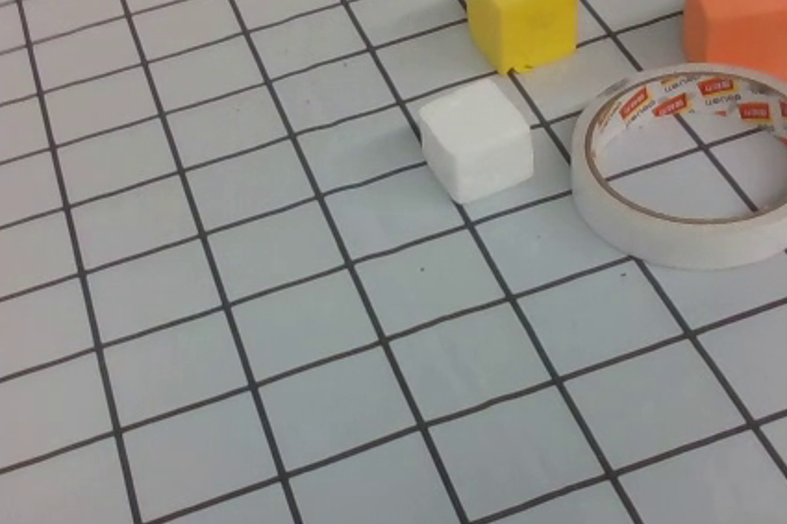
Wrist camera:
How wide is the white block from the gripper's point of view, in mm?
About 40 millimetres, judging by the image.
